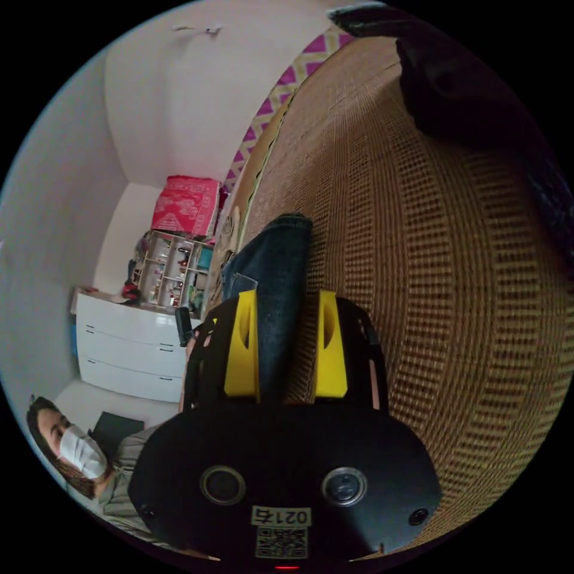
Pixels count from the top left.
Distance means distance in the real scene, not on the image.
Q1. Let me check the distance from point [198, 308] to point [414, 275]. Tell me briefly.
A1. Just about 2.81 m.

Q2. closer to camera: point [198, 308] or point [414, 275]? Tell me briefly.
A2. Point [414, 275], it seems.

